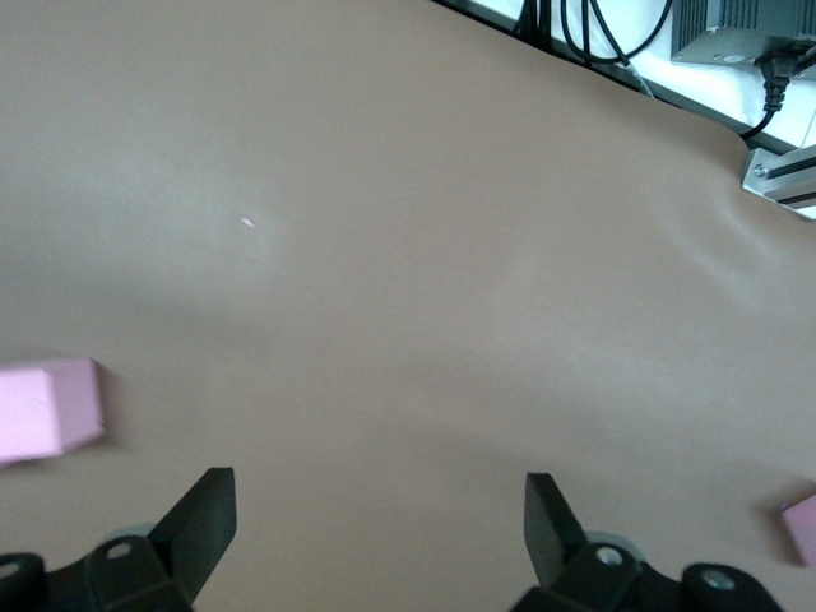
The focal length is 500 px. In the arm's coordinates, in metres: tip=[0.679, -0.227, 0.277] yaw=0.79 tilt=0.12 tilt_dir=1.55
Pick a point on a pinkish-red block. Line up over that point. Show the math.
Pinkish-red block: pixel (49, 398)
Where the gripper would land: (373, 381)
Gap right in the picture ≈ -0.240 m
Gap up in the picture ≈ 0.003 m
Picture right, in the arm's axes = (cos(yaw), sin(yaw)) = (cos(0.79), sin(0.79)) = (0.704, 0.710)
Picture up, in the arm's axes = (-sin(yaw), cos(yaw)) = (-0.710, 0.704)
Move = gap right × picture right + gap up × picture up = -0.240 × (0.704, 0.710) + 0.003 × (-0.710, 0.704) = (-0.171, -0.168) m
Target = tip + move = (0.679, -0.227) + (-0.171, -0.168) = (0.508, -0.395) m
Length of the move = √((-0.171)² + (-0.168)²) = 0.240 m
Lined up already (within 0.02 m)? 0.240 ≥ 0.02, so no
